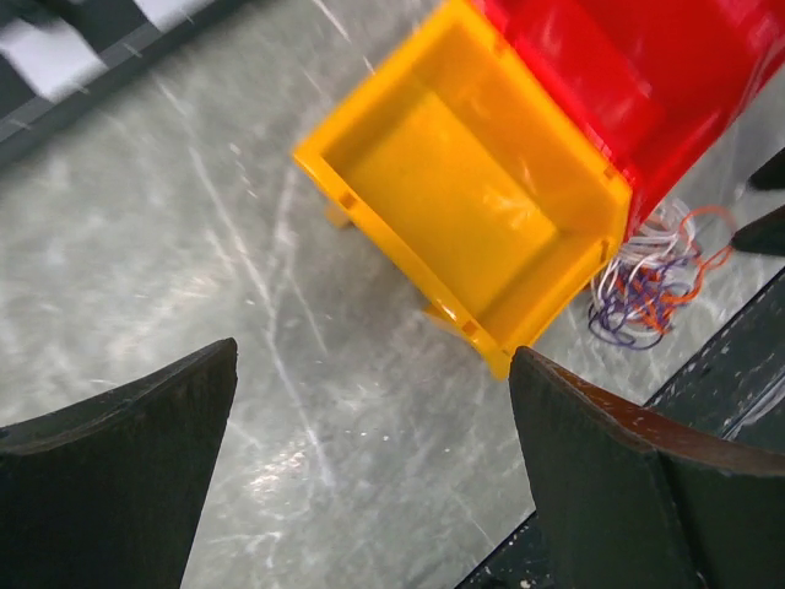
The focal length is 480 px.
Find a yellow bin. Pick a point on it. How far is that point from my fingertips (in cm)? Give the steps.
Where the fingertips would meet: pixel (371, 354), depth ≈ 14.9 cm
Yellow bin: pixel (450, 158), depth ≈ 31.8 cm
Forward = object depth − fingertip depth = 31.8 − 14.9 = 16.9 cm
Right of the fingertips ≈ 4.6 cm
Down from the fingertips ≈ -11.0 cm
Total distance = √(forward² + right² + down²) = √(16.9² + 4.6² + (-11.0)²) = 20.7 cm
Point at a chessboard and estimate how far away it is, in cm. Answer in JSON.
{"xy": [61, 66], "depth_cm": 25.6}
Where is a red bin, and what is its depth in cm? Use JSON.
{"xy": [653, 76], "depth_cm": 33.6}
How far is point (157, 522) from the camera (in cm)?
10.0
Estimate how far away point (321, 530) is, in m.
0.317
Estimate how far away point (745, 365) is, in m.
0.371
